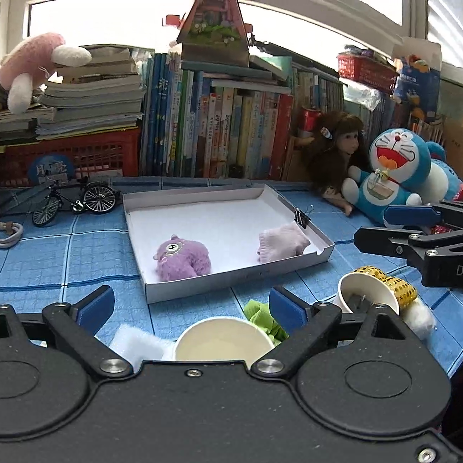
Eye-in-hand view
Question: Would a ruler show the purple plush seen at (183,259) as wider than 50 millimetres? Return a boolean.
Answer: true

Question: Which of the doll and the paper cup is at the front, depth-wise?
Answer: the paper cup

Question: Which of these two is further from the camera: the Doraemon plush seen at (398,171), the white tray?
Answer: the Doraemon plush

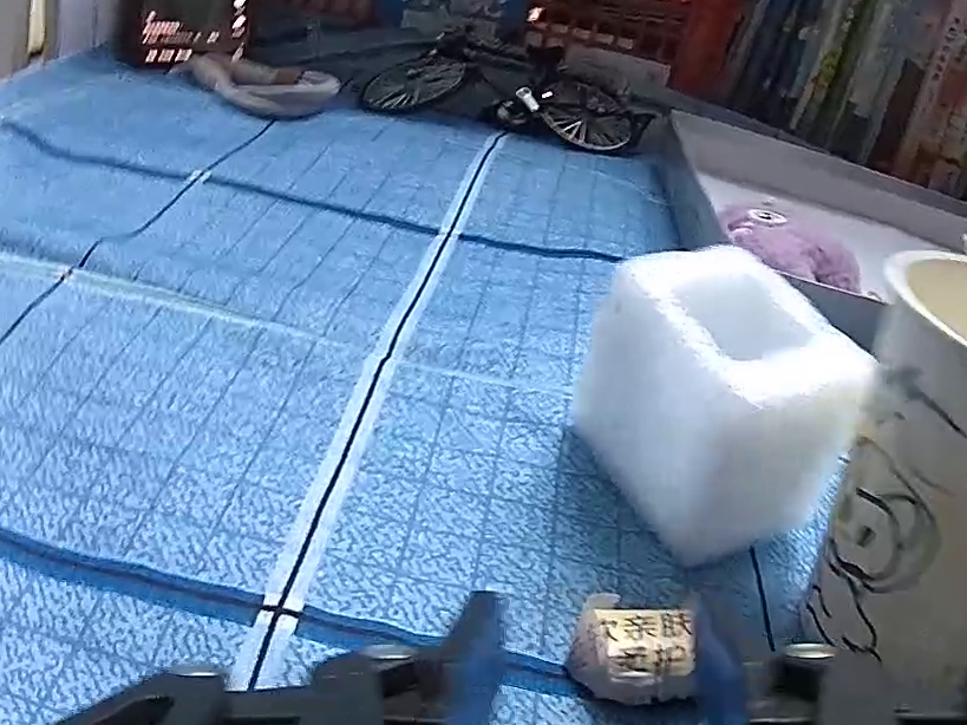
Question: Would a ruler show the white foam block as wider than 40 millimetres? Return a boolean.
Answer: true

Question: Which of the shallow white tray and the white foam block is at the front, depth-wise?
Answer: the white foam block

